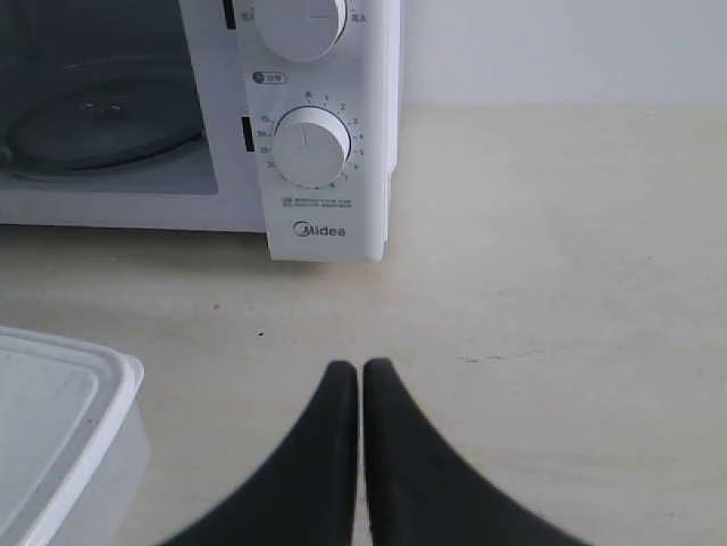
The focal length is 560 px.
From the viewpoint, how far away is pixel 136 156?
0.446 m

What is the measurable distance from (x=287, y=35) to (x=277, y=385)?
19.2 centimetres

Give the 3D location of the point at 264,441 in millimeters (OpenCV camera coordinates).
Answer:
(-51, 102, 297)

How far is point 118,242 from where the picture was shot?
445 mm

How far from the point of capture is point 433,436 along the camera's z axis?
8.6cm

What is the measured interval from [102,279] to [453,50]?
421 mm

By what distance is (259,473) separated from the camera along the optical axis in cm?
7.6

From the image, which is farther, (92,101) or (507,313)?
(92,101)

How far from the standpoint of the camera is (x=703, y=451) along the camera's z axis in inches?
11.22

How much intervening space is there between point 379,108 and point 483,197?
0.198 meters

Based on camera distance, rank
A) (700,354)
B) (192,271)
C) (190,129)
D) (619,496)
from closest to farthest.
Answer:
(619,496), (700,354), (192,271), (190,129)

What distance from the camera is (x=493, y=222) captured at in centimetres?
45.5

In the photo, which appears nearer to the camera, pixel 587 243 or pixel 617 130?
pixel 587 243

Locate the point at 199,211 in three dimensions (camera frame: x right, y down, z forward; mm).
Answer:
(-119, -28, 410)

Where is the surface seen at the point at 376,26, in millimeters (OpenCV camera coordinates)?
(8, -114, 290)

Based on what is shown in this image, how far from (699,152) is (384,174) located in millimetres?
364

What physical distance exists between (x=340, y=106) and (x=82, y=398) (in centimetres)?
19.6

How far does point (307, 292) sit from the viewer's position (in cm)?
39.1

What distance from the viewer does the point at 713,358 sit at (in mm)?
333

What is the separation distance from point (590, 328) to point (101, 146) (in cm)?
39.1

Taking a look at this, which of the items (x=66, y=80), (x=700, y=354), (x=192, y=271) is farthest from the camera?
(x=66, y=80)

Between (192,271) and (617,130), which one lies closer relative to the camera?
(192,271)

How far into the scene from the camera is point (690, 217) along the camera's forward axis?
451 millimetres
